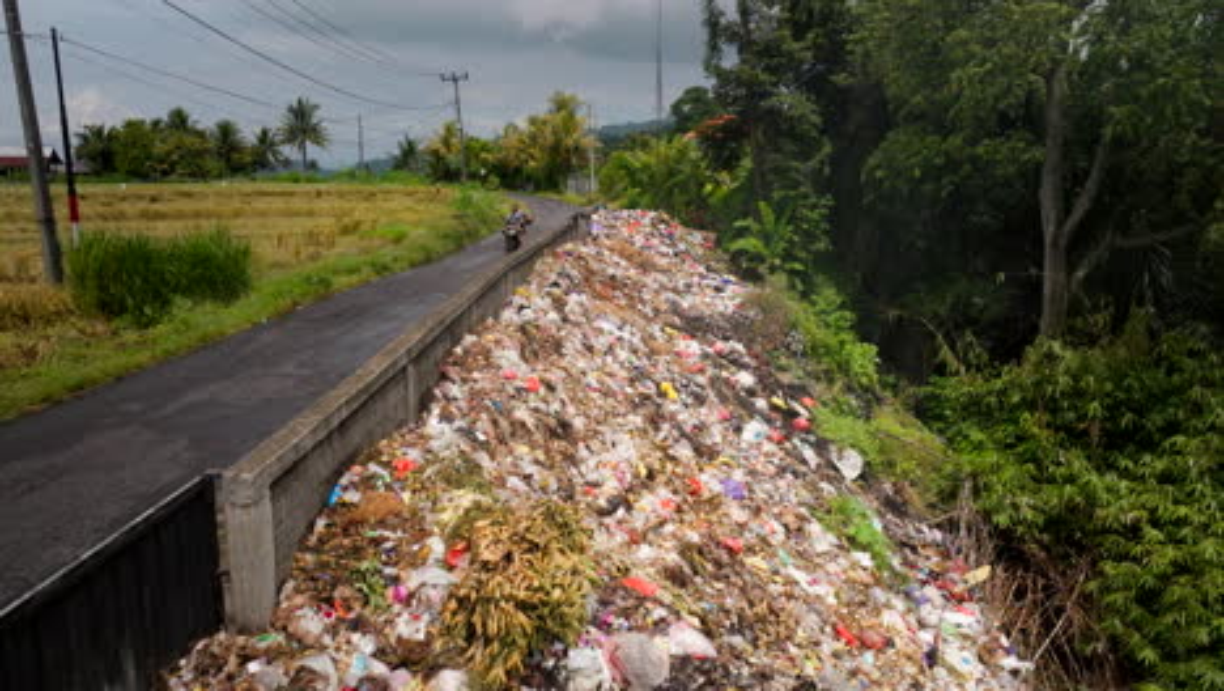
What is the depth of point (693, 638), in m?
4.820
